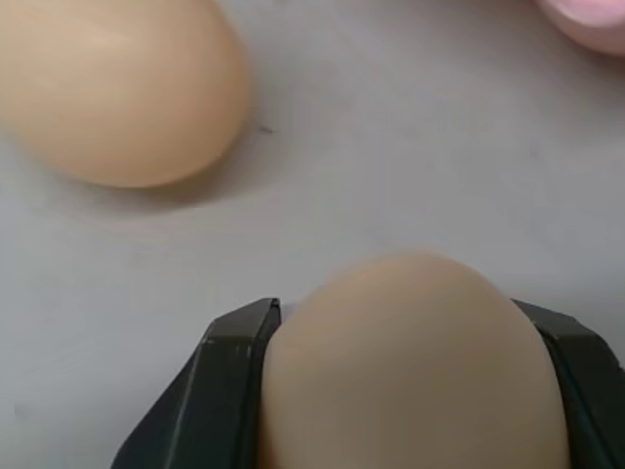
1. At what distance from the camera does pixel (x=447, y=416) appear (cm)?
6.3
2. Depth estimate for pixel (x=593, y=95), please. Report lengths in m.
0.115
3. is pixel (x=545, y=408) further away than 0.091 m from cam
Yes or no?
no
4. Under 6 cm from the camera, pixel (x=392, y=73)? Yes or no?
no
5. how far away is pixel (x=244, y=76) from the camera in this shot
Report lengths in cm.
10.1
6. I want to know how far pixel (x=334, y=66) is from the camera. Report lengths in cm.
12.3
